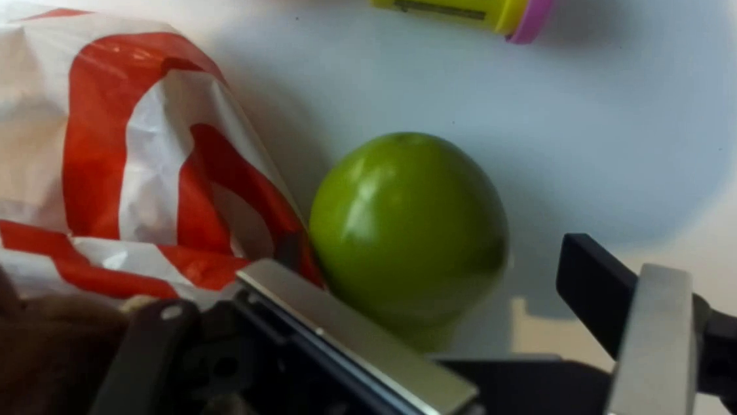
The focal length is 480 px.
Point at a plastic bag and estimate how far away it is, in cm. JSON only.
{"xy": [99, 170], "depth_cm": 15.4}
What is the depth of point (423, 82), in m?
0.186
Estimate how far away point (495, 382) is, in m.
0.086
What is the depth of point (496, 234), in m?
0.151
